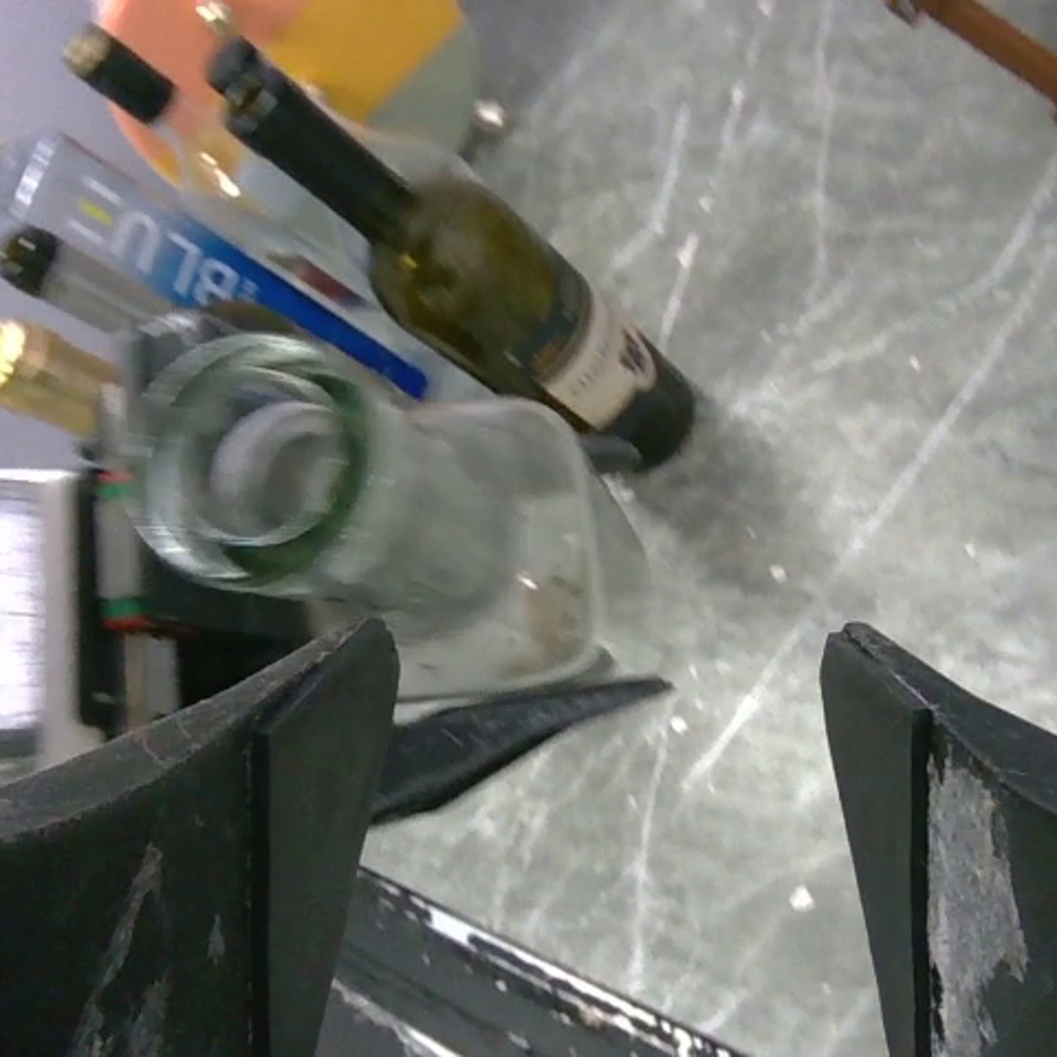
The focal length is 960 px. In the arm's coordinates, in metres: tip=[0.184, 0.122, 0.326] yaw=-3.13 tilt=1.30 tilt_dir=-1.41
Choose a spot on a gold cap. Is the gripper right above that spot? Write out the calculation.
Gold cap: at (34, 373)
Where the gripper would land: (996, 819)
Offset right in the picture ~ -0.222 m
Offset up in the picture ~ 0.120 m
Picture right, in the arm's axes = (cos(yaw), sin(yaw)) = (cos(-3.13), sin(-3.13)) = (-1.000, -0.012)
Picture up, in the arm's axes = (-sin(yaw), cos(yaw)) = (0.012, -1.000)
Move = offset right * picture right + offset up * picture up = -0.222 * (-1.000, -0.012) + 0.120 * (0.012, -1.000) = (0.223, -0.117) m
New position = tip + move = (0.184, 0.122) + (0.223, -0.117) = (0.407, 0.005) m
Length of the move = sqrt(0.223**2 + (-0.117)**2) = 0.252 m
Lined up (within 0.02 m)? 0.252 >= 0.02, so no
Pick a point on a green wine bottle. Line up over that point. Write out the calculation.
Green wine bottle: at (474, 285)
Where the gripper would land: (996, 819)
Offset right in the picture ~ -0.156 m
Offset up in the picture ~ 0.214 m
Picture right, in the arm's axes = (cos(yaw), sin(yaw)) = (cos(-3.13), sin(-3.13)) = (-1.000, -0.012)
Picture up, in the arm's axes = (-sin(yaw), cos(yaw)) = (0.012, -1.000)
Move = offset right * picture right + offset up * picture up = -0.156 * (-1.000, -0.012) + 0.214 * (0.012, -1.000) = (0.159, -0.212) m
New position = tip + move = (0.184, 0.122) + (0.159, -0.212) = (0.343, -0.090) m
Length of the move = sqrt(0.159**2 + (-0.212)**2) = 0.265 m
Lined up to begin with (within 0.02 m)? 0.265 >= 0.02, so no
